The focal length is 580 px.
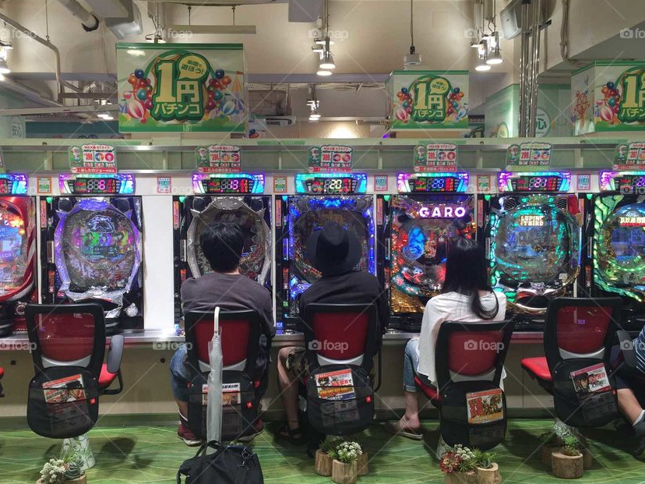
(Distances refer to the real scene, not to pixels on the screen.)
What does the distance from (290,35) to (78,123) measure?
23.1ft

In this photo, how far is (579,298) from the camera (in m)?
3.04

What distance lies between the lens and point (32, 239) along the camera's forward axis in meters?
3.72

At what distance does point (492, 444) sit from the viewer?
2.91 meters

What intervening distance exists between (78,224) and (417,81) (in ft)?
8.87

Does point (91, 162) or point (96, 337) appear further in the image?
point (91, 162)

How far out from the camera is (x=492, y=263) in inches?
152

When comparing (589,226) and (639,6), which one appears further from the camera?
(639,6)

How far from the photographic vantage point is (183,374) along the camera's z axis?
325 cm

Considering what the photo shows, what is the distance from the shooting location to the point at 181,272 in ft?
12.1

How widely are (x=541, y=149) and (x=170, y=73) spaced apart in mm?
2602

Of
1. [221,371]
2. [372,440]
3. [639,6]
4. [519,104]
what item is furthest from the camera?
[519,104]

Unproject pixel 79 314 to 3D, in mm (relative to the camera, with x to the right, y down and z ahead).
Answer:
(-1257, 375, 2973)

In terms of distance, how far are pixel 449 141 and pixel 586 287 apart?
53.1 inches

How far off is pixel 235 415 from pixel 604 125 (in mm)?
3291

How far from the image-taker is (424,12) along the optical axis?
8.59 m

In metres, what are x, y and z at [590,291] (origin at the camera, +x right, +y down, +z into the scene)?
(1.77, 0.33, 3.86)

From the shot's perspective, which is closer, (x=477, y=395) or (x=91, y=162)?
(x=477, y=395)

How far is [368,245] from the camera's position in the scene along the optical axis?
149 inches

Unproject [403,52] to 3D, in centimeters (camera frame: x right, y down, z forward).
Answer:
(119, -281, 855)

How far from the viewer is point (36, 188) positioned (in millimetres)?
3869

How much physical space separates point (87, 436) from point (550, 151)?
11.6 ft

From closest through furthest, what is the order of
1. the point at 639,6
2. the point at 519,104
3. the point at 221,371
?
the point at 221,371 → the point at 639,6 → the point at 519,104
